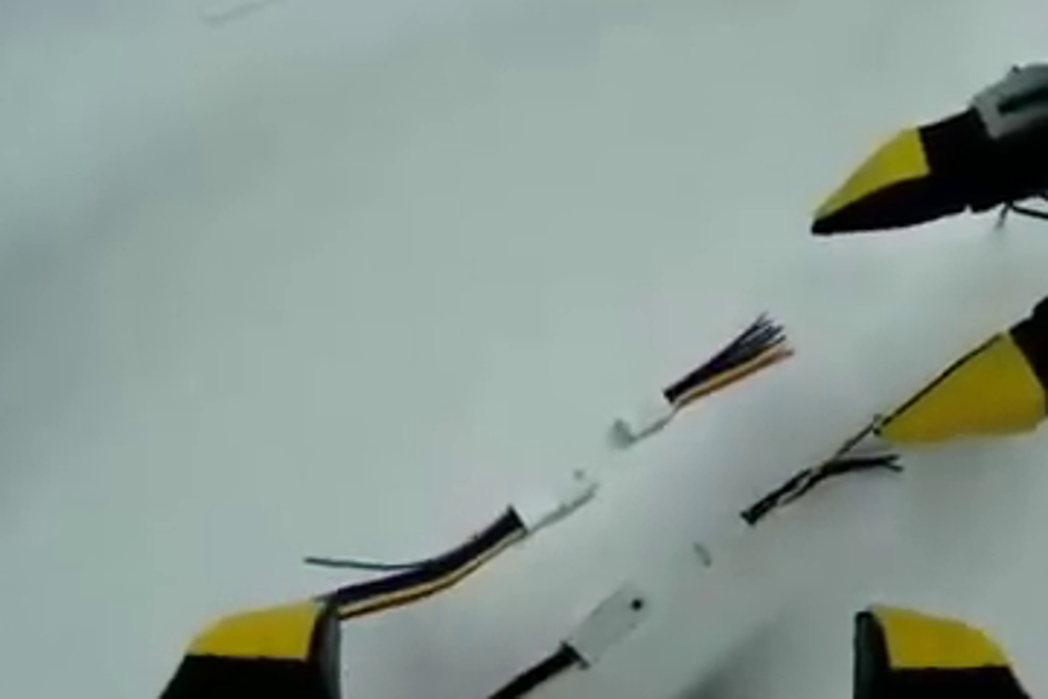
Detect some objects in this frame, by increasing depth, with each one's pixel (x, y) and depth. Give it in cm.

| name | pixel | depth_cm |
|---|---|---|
| white wire connector | [627, 607] | 16.4 |
| white wire connector | [537, 511] | 17.5 |
| white wire connector | [644, 420] | 19.6 |

